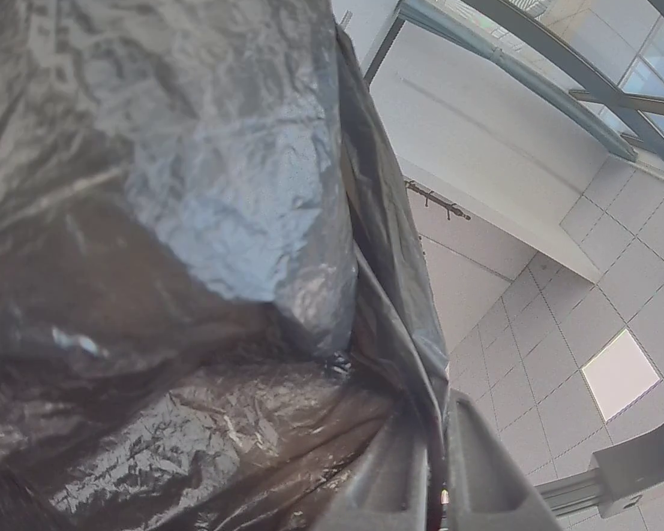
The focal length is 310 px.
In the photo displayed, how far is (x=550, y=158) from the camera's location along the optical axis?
2610 mm

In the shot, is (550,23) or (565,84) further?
(565,84)

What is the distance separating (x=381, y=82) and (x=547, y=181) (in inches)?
82.17

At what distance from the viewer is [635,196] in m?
1.901

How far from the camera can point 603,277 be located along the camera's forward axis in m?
2.103

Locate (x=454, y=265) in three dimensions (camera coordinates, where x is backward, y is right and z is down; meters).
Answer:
(-3.600, 1.469, 0.013)

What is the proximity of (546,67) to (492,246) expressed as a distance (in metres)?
2.094

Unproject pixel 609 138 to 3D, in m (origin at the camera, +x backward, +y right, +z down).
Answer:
(-2.040, 2.589, -1.222)

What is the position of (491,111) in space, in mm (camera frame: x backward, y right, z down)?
(-2582, 1518, -1543)

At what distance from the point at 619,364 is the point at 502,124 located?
2.502 m

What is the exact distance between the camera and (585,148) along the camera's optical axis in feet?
7.995

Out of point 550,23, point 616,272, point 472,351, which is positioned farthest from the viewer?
point 472,351

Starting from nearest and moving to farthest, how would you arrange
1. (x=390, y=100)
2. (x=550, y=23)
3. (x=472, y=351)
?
(x=550, y=23) → (x=390, y=100) → (x=472, y=351)

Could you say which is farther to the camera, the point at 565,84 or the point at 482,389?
the point at 482,389

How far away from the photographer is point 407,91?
273.6 centimetres

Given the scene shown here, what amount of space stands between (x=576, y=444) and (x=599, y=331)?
99.0 cm

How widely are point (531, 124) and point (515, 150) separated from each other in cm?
32.5

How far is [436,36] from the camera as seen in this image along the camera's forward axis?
2382mm

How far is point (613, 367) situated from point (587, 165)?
2198 millimetres

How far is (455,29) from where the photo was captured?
6.894 feet

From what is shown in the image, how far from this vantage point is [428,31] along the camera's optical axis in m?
2.380

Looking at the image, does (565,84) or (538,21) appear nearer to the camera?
(538,21)

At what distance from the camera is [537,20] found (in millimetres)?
1403
